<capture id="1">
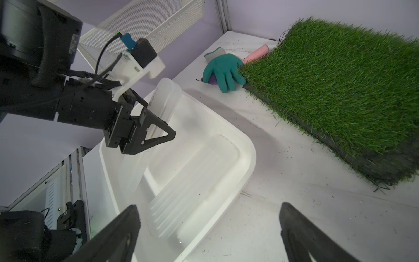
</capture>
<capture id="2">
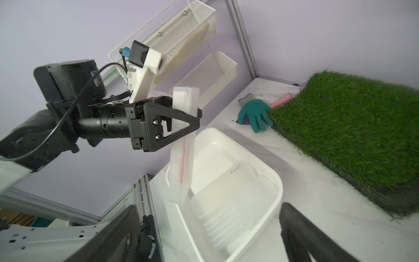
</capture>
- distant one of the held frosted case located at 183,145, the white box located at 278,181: the white box
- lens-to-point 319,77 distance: 474 mm
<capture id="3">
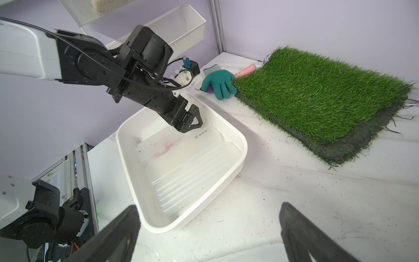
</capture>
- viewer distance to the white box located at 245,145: 297 mm
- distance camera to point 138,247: 304 mm
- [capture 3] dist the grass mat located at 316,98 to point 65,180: 792 mm
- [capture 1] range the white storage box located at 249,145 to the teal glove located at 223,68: 284 mm
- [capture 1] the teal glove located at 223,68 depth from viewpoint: 447 mm
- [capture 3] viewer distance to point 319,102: 370 mm
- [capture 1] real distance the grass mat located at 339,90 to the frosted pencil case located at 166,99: 335 mm
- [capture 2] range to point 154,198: 596 mm
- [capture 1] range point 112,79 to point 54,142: 475 mm
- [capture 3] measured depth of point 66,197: 434 mm
